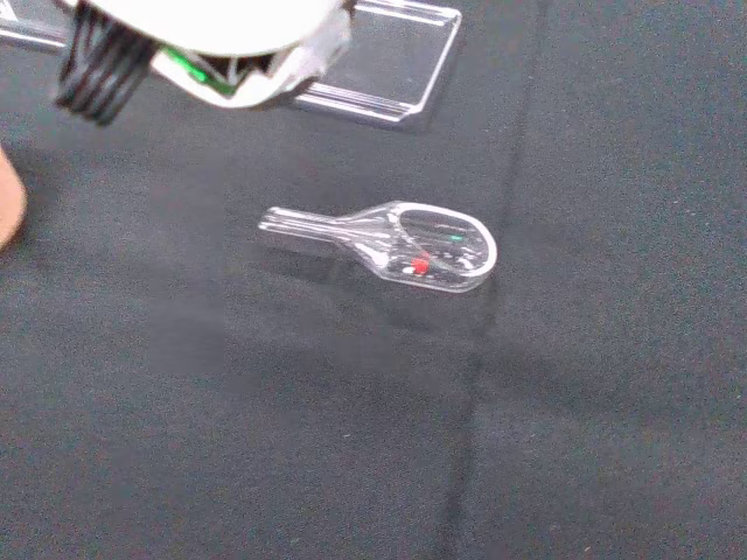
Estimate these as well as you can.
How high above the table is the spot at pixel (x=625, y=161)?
0.000 m
